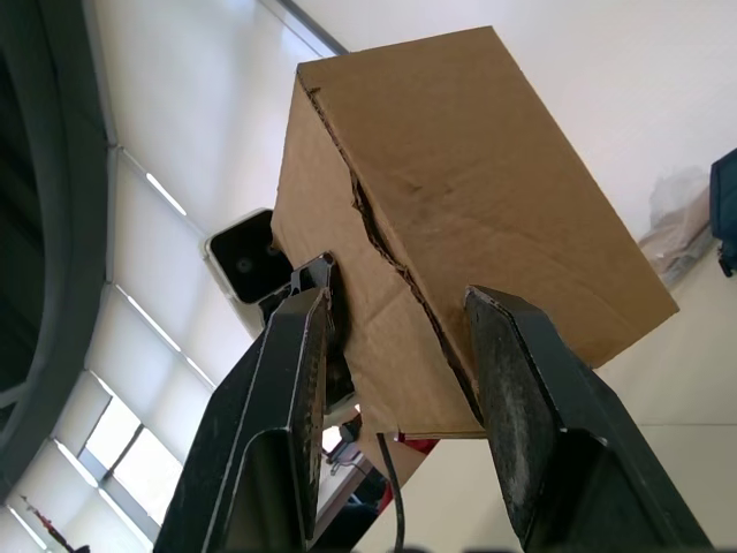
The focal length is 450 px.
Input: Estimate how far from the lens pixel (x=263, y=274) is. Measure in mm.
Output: 232 mm
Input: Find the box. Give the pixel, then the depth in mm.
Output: (x=484, y=195), 118 mm
